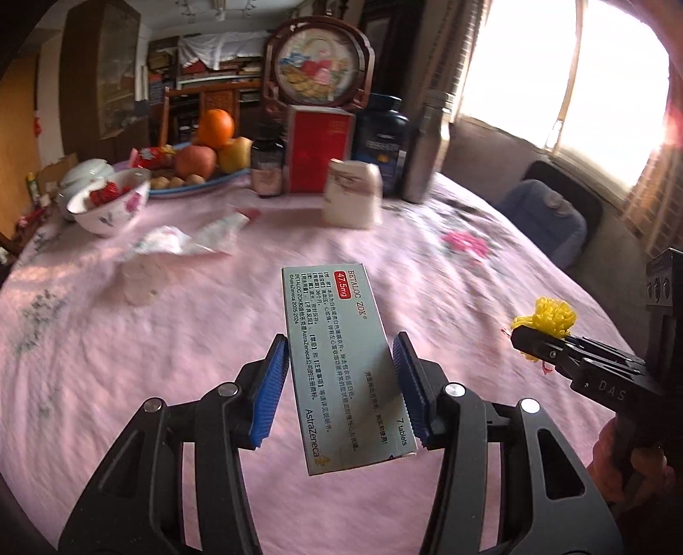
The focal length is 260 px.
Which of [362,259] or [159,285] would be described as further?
[362,259]

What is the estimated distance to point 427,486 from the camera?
0.127m

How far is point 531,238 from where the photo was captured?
0.869 meters

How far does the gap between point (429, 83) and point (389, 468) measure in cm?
146.7

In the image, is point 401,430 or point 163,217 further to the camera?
point 163,217

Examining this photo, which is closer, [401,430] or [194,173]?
[401,430]

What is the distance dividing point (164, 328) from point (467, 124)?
1.525 m

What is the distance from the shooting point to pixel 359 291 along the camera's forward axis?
0.454ft

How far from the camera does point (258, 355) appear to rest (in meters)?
0.194

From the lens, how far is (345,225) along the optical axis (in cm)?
34.4

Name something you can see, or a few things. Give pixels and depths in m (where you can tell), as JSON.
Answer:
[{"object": "dark jar", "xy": [267, 169], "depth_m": 0.370}, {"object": "pale grey medicine box", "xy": [342, 363], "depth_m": 0.112}, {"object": "strawberry bowl", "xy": [111, 207]}, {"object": "upturned paper cup", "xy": [352, 199], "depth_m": 0.325}, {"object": "blue chair", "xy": [542, 222], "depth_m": 0.807}, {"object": "fruit plate", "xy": [213, 185], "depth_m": 0.386}]

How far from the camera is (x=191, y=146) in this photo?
1.219ft

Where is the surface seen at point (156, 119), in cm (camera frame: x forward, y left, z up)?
(228.1, 235.5, 195.0)

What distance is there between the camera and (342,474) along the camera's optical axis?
13.3 centimetres

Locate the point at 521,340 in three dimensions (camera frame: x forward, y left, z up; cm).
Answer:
(15.3, -12.9, -4.8)

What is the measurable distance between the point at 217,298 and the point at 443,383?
0.703 feet

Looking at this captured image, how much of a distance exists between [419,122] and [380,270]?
0.929 feet

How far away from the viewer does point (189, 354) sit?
180 millimetres
